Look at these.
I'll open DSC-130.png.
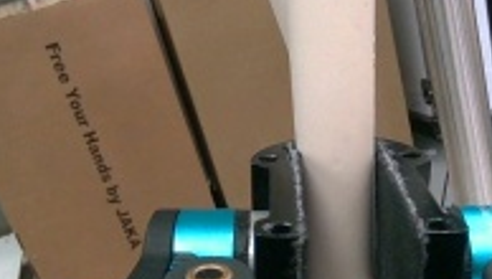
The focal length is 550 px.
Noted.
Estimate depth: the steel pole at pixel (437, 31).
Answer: 0.19 m
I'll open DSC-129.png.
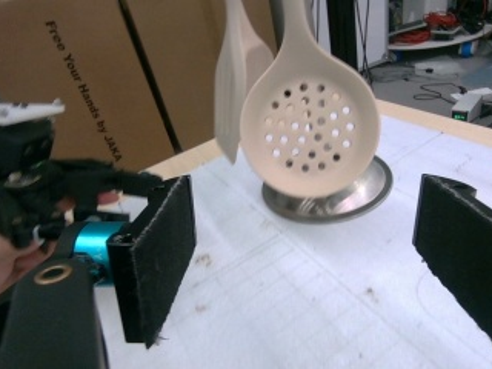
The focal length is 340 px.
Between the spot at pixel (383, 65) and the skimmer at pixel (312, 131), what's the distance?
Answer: 2.61 m
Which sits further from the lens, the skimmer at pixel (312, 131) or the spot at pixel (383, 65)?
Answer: The spot at pixel (383, 65)
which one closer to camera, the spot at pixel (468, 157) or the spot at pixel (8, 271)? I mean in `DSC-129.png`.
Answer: The spot at pixel (8, 271)
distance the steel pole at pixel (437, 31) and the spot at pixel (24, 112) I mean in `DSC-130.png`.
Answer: 1.63 m
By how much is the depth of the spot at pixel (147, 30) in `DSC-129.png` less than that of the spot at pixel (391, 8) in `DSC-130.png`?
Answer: 0.37 m
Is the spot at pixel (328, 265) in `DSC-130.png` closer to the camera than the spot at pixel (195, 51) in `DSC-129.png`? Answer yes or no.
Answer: Yes
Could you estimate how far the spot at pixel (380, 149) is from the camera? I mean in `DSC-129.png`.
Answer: 0.41 m
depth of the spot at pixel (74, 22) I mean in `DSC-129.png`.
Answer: 1.53 m
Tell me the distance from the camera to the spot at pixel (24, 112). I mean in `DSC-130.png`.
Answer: 1.65 m
